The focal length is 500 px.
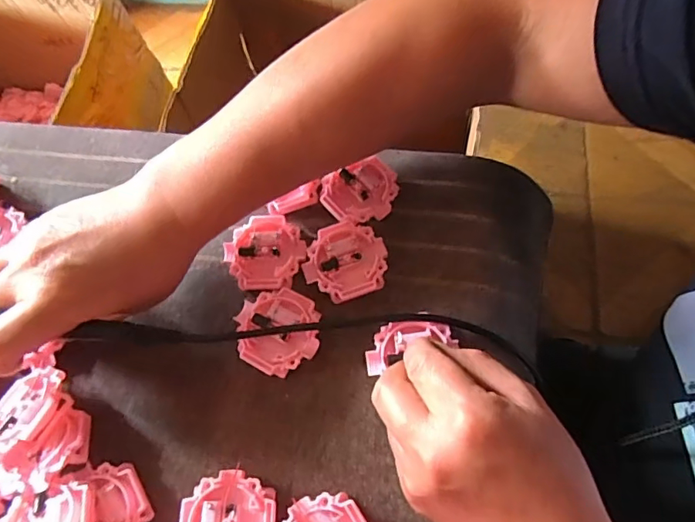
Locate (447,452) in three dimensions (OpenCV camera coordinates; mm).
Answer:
(45, 85, 223)

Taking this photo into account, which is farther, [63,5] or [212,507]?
[63,5]

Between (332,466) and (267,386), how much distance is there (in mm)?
62

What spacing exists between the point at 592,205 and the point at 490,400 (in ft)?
3.230

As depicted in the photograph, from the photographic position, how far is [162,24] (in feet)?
4.457

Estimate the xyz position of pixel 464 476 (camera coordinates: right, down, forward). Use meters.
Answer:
(0.052, 0.095, 0.222)

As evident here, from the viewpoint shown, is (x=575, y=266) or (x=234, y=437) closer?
(x=234, y=437)

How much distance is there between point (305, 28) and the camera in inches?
30.72

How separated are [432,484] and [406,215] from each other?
0.179 metres

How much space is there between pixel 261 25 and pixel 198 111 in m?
0.207

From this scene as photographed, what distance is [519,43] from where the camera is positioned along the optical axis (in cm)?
26.4

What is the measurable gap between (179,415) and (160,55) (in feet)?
4.081

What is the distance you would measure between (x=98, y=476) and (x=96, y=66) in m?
0.622

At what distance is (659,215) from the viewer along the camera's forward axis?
1.054 meters

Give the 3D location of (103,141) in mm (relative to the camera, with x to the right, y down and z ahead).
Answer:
(-196, -96, 403)

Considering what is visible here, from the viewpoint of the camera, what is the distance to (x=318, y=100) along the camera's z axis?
268mm

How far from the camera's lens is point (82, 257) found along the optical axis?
26.9 centimetres

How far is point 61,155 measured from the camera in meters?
0.403

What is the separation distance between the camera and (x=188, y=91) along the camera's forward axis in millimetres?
871

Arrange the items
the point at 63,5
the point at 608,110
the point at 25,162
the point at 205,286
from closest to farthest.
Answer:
1. the point at 608,110
2. the point at 205,286
3. the point at 25,162
4. the point at 63,5

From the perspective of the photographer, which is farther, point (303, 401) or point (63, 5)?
point (63, 5)

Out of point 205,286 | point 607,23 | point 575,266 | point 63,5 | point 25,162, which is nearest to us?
point 607,23

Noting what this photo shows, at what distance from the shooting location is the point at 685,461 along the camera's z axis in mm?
314
